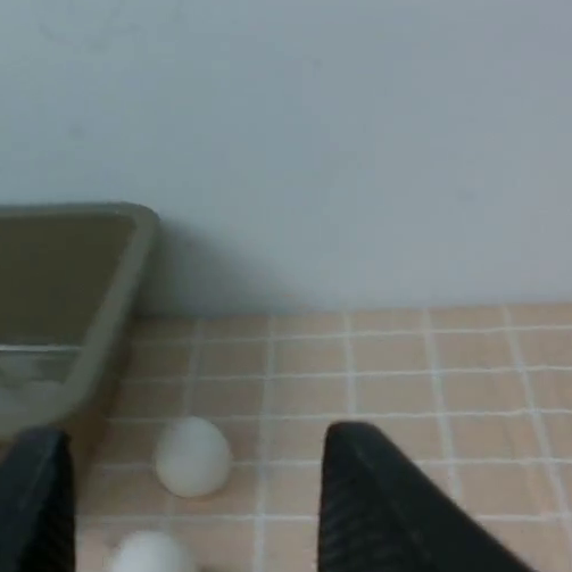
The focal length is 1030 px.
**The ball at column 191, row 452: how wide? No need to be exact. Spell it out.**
four centimetres

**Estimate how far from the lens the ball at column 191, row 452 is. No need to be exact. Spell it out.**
fifty-two centimetres

